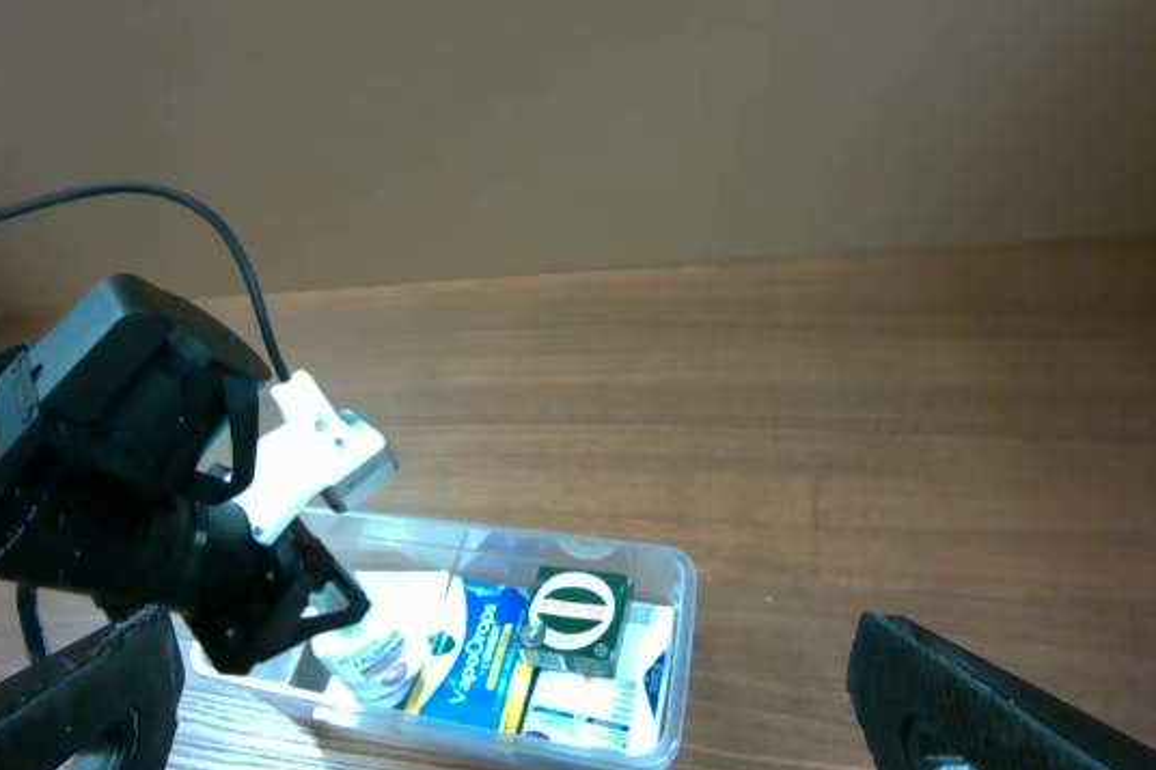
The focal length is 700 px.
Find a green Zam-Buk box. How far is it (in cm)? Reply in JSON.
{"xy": [570, 637], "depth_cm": 43.9}
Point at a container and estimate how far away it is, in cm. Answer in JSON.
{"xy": [378, 542], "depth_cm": 51.3}
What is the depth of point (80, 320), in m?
0.250
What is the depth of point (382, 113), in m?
0.707
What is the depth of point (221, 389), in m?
0.267
